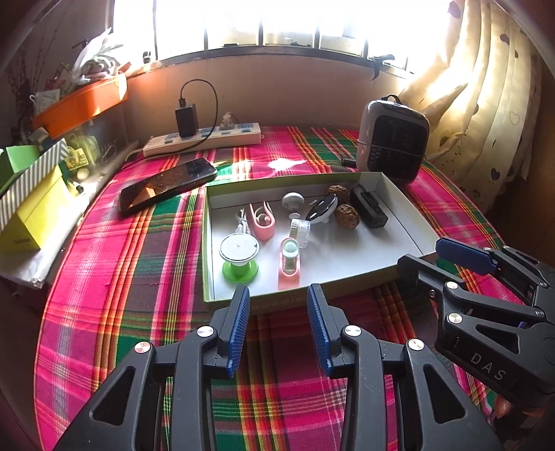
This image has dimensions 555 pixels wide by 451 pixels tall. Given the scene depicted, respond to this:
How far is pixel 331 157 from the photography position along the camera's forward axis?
0.38 metres

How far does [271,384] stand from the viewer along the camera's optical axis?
13.0 cm

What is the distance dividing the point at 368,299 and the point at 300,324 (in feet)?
0.23

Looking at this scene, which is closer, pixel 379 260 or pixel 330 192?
pixel 379 260

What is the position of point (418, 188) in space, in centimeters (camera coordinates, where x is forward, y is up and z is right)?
(32.4, 8.6, 25.8)

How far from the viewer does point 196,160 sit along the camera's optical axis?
333 millimetres

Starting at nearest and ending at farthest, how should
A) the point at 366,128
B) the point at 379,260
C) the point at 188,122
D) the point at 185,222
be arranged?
the point at 379,260 < the point at 185,222 < the point at 366,128 < the point at 188,122

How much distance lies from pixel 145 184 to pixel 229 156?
0.16 meters

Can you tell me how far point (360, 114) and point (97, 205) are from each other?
25.97 inches

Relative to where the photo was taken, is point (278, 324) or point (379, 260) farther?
point (379, 260)

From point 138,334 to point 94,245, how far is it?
0.518ft

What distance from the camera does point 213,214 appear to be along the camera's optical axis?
0.818 feet

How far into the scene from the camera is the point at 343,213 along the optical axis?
0.745ft

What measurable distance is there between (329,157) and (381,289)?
27.4 cm

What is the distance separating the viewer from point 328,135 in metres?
0.47

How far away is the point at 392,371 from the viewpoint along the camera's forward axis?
6.2 centimetres

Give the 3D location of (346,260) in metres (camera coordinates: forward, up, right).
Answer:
(0.209, -0.025, 0.070)

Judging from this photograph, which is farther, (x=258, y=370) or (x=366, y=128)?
(x=366, y=128)

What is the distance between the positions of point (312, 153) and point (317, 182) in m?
0.15

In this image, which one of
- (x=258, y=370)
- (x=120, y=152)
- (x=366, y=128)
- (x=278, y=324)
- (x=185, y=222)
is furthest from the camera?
(x=120, y=152)

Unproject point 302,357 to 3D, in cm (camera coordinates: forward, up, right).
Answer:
(14.6, -9.4, 2.0)

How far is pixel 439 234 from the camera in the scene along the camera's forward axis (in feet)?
0.80

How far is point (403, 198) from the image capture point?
9.39 inches
